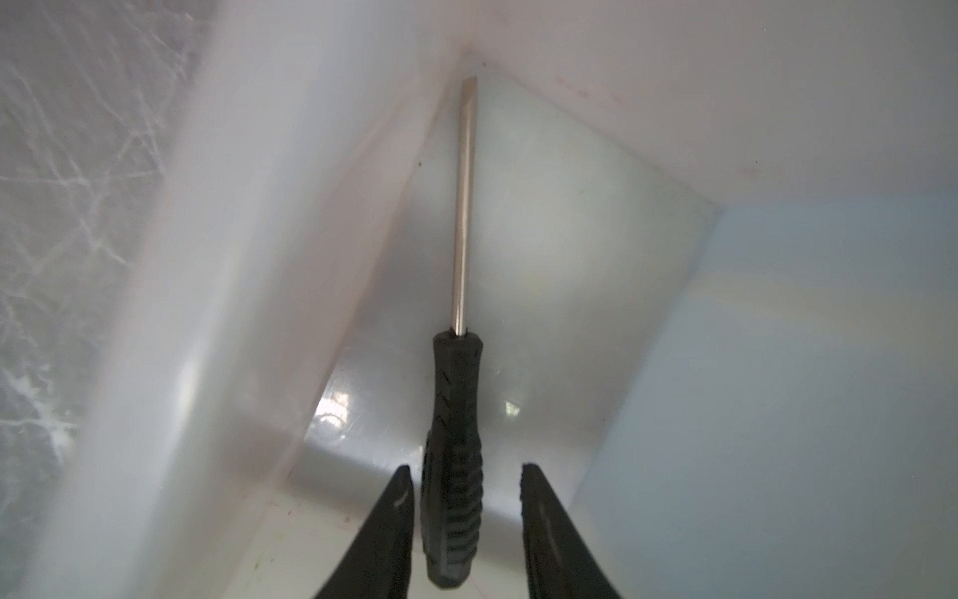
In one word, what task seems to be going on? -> Grasping
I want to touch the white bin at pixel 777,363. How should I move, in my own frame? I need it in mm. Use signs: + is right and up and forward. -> +78, +35, +5
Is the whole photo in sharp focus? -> No, the image is somewhat soft, and the near bin wall on the left is blurry.
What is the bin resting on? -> The bin is on a grey surface with white marble-like veins.
